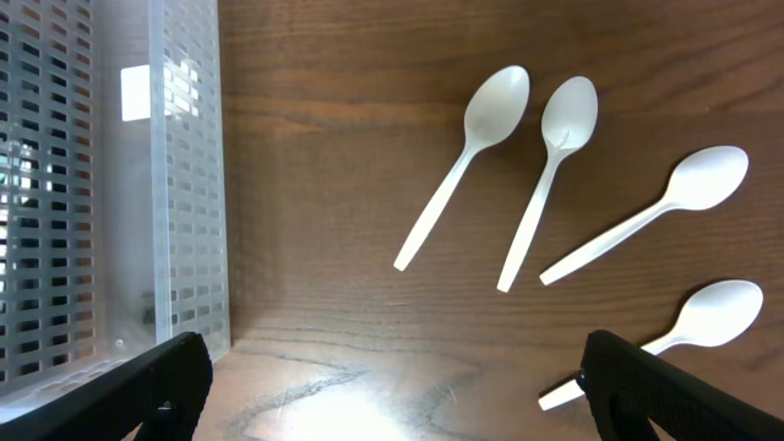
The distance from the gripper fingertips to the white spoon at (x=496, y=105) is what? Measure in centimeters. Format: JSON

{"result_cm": 24}

